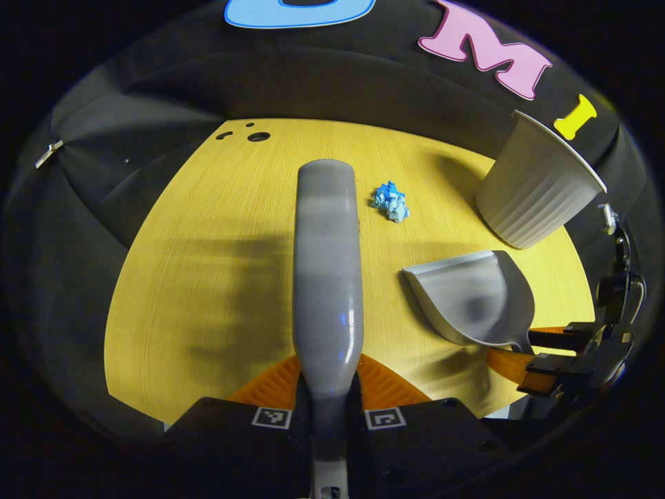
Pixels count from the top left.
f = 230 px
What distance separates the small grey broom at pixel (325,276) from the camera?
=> Roughly 11.0 cm.
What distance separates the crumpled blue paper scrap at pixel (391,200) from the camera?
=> Roughly 33.5 cm.
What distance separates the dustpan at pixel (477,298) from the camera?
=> Roughly 27.4 cm.
